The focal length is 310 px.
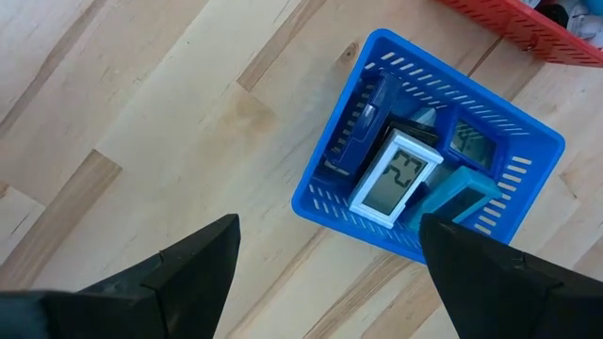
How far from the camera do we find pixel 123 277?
6.2cm

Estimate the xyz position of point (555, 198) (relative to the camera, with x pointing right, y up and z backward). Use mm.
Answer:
(233, -24, -280)

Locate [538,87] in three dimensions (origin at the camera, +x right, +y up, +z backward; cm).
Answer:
(19.5, 7.1, -25.1)

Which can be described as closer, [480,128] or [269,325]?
[480,128]

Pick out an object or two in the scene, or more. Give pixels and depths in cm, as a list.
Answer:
- display (398, 177): 20.4 cm
- blue tray (324, 203): 20.3 cm

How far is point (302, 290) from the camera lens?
0.839 ft

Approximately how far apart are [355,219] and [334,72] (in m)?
0.11

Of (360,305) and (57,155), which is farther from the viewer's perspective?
(360,305)

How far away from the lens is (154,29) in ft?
0.64

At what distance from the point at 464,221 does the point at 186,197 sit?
0.697ft

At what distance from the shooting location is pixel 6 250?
0.21 m

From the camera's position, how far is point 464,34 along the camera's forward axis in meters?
0.23

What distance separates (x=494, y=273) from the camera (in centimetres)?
7.1

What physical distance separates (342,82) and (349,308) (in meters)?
0.19

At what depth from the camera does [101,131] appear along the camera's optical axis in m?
0.20

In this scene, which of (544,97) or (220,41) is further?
(544,97)

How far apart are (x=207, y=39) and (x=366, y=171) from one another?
5.47 inches

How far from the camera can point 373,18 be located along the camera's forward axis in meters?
0.22
